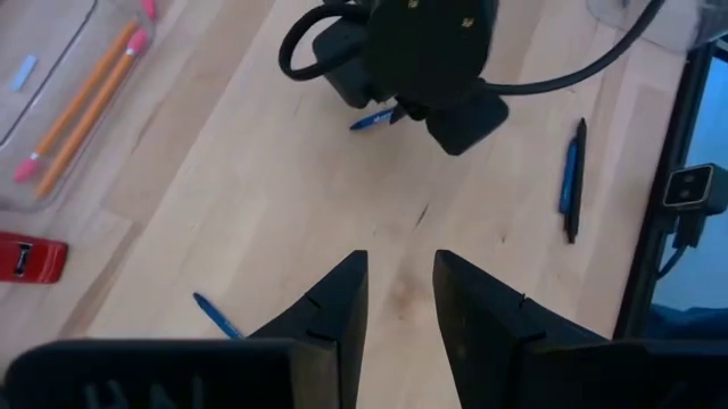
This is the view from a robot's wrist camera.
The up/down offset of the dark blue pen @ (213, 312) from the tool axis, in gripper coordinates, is 151 mm down.
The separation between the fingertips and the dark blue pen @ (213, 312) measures 286 mm.
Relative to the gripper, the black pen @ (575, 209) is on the right.
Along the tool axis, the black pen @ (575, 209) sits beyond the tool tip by 273 mm.
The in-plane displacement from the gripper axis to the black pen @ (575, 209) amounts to 212 mm right and 80 mm down.
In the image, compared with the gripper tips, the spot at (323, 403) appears lower.
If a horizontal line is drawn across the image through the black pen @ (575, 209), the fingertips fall below it.
